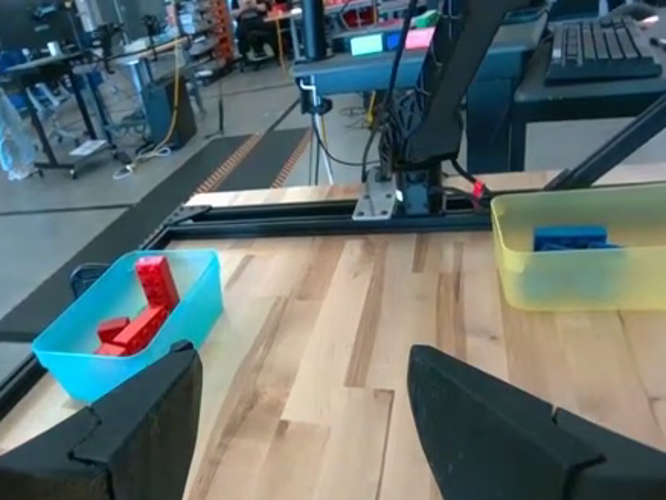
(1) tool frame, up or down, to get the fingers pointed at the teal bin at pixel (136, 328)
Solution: Down
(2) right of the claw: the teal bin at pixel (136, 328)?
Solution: No
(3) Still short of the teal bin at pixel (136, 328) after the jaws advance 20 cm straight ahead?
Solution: Yes
